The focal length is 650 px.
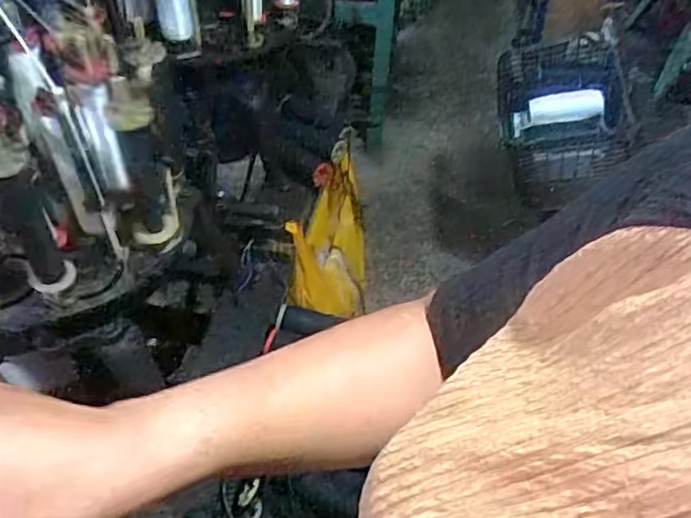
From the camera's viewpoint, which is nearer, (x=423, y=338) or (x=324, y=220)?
(x=423, y=338)

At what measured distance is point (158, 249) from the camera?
693 millimetres

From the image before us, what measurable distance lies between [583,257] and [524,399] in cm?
6.4

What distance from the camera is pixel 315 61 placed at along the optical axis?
1.133 meters

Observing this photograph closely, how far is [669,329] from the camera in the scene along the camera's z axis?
22.9 centimetres

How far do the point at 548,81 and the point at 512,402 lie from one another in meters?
1.122

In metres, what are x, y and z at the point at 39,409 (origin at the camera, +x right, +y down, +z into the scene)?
(-0.125, 0.061, 0.266)

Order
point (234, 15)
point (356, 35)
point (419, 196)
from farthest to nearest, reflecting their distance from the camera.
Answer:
point (419, 196)
point (356, 35)
point (234, 15)

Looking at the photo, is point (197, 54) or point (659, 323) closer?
point (659, 323)

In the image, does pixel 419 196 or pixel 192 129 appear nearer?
pixel 192 129

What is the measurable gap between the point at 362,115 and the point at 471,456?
1.671m

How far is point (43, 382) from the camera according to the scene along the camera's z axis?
0.692 meters

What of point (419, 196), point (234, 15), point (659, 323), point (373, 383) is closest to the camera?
point (659, 323)

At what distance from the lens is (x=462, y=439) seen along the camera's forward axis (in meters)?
0.274

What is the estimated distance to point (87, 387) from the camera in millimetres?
722

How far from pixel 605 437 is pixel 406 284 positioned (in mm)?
1462

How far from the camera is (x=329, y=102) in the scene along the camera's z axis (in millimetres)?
1169

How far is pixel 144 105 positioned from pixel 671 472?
51.6cm

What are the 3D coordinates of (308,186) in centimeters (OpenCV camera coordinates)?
(-5.9, -11.7, 104.7)

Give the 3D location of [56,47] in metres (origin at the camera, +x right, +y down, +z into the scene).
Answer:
(-0.286, -0.209, 0.644)

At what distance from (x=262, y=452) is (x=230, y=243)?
2.035 ft

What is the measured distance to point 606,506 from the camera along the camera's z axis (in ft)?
0.714

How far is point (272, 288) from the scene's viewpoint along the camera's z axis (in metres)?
0.949
